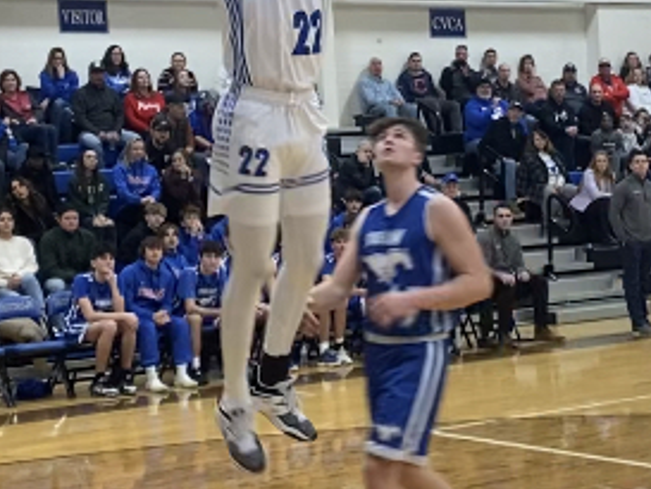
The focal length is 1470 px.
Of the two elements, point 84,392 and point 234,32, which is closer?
point 234,32

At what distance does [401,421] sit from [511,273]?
8.84 m

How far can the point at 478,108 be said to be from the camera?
672 inches

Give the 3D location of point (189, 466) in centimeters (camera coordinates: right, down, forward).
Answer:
(-73, 118, 794)

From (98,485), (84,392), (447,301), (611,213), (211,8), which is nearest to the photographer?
(447,301)

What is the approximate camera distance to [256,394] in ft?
16.6

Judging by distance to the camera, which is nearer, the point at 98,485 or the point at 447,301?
the point at 447,301

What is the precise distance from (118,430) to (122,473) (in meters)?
1.64

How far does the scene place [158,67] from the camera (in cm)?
1706

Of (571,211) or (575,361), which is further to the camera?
(571,211)

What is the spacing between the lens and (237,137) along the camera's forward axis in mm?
4579

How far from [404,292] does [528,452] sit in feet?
11.6

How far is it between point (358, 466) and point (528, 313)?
7.28m

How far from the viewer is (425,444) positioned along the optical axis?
4.75m

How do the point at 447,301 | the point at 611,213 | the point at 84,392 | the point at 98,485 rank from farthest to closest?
1. the point at 611,213
2. the point at 84,392
3. the point at 98,485
4. the point at 447,301

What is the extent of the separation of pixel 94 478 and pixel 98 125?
735 cm

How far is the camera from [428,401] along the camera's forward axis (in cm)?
470

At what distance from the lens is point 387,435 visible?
468cm

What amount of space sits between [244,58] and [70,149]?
10.4 meters

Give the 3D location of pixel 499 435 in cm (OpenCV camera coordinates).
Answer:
(100, 109, 850)

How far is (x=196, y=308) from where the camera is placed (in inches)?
466

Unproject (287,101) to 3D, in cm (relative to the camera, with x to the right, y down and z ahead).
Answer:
(-12, -45, 461)

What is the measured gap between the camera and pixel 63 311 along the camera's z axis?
11830mm
